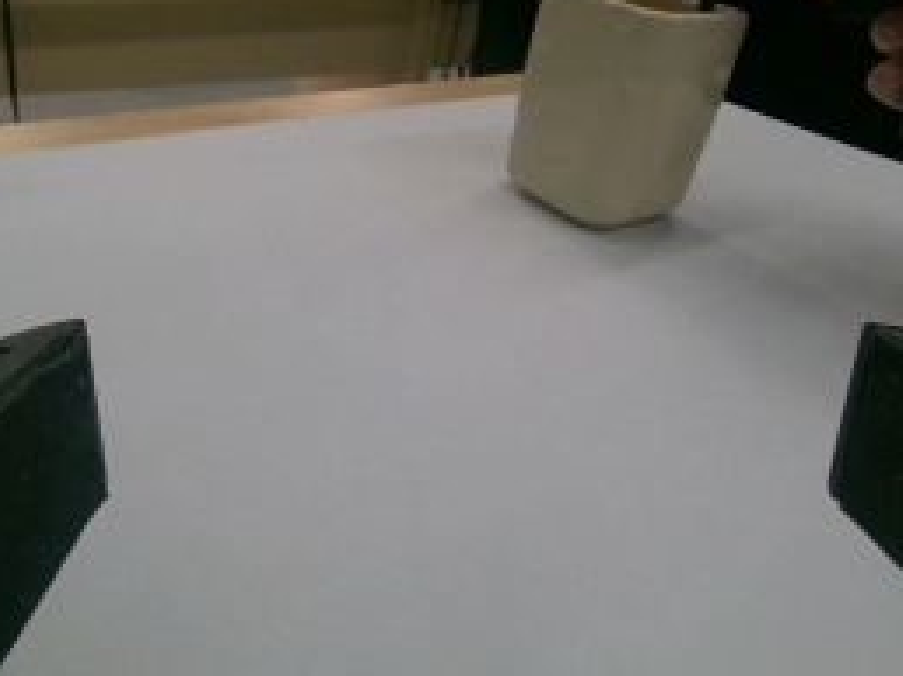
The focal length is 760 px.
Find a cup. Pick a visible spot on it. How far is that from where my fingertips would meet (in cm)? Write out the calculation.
Where the fingertips would meet: at (456, 353), depth ~ 11.2 cm
Cup: at (621, 92), depth ~ 35.5 cm
Forward = object depth - fingertip depth = 35.5 - 11.2 = 24.3 cm
Right of the fingertips ~ 9.9 cm
Down from the fingertips ~ -11.8 cm
Straight-line distance = sqrt(forward**2 + right**2 + down**2) = sqrt(24.3**2 + 9.9**2 + (-11.8)**2) = 28.8 cm
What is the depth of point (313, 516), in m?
0.212
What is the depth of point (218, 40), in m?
1.698
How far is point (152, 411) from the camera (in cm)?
24.0
